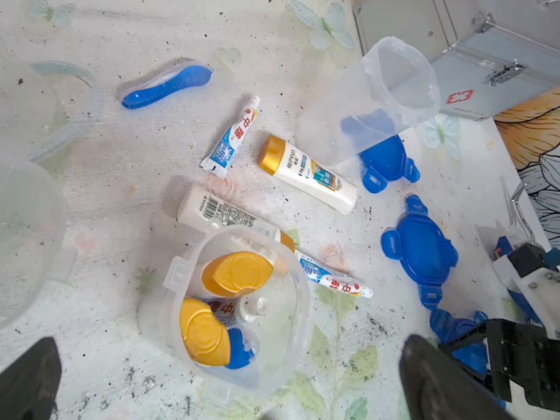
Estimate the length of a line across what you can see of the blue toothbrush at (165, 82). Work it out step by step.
Real size: about 9.9 cm
Endpoints: (121, 99), (208, 67)
Size in pixels = sqrt((208 - 121)^2 + (99 - 67)^2) = 93 px
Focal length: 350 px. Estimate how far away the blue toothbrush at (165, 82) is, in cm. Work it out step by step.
Distance from the camera = focal length * real size / size in pixels = 350 * 9.9 / 93 = 37.3 cm
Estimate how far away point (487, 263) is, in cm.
48.0
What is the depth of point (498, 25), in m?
0.38
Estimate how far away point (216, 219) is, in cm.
30.8
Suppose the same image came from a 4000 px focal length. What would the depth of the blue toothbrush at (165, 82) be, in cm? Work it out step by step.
Distance from the camera = focal length * real size / size in pixels = 4000 * 9.9 / 93 = 425.8 cm
